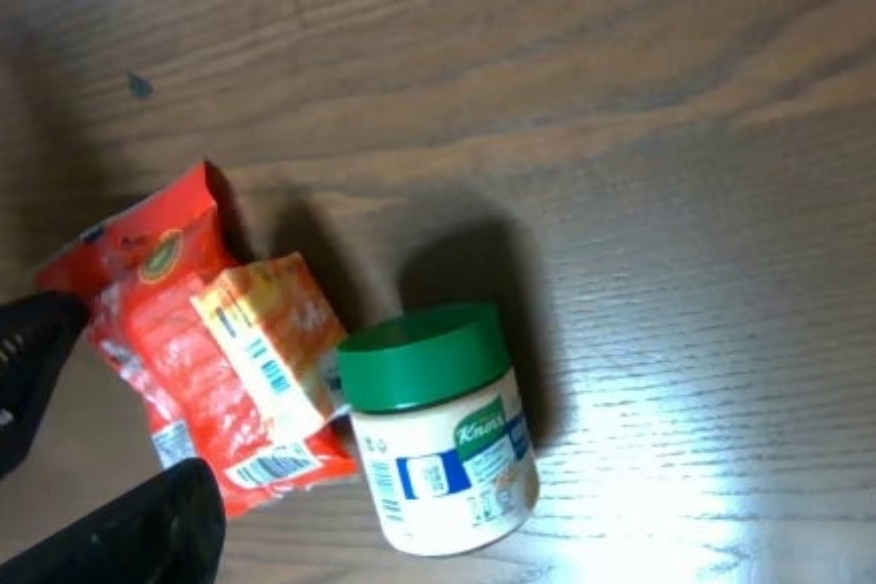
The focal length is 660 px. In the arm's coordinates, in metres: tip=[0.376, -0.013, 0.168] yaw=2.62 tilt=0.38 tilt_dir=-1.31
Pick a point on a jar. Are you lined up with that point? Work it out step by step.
Jar: at (425, 365)
Spot straight below the gripper: (655, 281)
Offset right in the picture ≈ -0.074 m
Offset up in the picture ≈ -0.024 m
Picture right, in the arm's axes = (cos(yaw), sin(yaw)) = (cos(2.62), sin(2.62)) = (-0.867, 0.498)
Picture up, in the arm's axes = (-sin(yaw), cos(yaw)) = (-0.498, -0.867)
Move = offset right * picture right + offset up * picture up = -0.074 * (-0.867, 0.498) + (-0.024) * (-0.498, -0.867) = (0.076, -0.016) m
New position = tip + move = (0.376, -0.013) + (0.076, -0.016) = (0.452, -0.029) m
Length of the move = sqrt(0.076^2 + (-0.016)^2) = 0.078 m
Lined up (within 0.02 m)? 0.078 >= 0.02, so no
